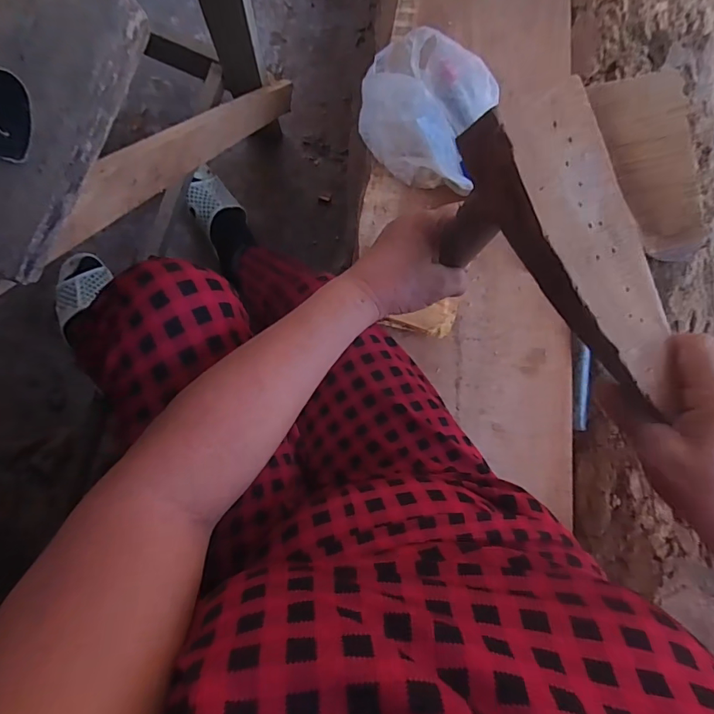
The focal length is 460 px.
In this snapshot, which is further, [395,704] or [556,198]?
[556,198]

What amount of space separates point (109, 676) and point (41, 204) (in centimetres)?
25.9

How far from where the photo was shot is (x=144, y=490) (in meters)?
0.227

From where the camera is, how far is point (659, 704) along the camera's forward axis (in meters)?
0.176

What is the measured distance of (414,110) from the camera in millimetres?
556

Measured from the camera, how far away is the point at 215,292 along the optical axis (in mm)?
345

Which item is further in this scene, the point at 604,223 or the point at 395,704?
the point at 604,223

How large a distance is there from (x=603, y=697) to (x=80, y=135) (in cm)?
38.9

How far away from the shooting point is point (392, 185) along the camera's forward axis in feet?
2.032

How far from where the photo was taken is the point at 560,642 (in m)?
0.195

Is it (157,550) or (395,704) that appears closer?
(395,704)

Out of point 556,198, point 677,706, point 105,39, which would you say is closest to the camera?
point 677,706

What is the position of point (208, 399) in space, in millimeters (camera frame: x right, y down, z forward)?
(-87, 25, 269)

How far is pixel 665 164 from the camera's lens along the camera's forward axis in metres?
0.565

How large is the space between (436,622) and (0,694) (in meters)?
0.158

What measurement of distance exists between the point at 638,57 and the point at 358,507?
747 millimetres

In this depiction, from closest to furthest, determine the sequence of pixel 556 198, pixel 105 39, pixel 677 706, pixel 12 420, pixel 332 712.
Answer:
pixel 332 712 < pixel 677 706 < pixel 556 198 < pixel 105 39 < pixel 12 420

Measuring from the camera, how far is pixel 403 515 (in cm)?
31.7

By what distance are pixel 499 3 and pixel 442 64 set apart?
204 mm

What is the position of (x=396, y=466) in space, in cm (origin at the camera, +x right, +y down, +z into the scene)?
(3.4, 9.6, 40.1)

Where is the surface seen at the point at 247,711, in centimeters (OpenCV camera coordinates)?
(-3.6, 11.6, 14.7)

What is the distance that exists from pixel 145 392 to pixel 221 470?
0.318 ft

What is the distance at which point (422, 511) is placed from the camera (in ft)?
1.053
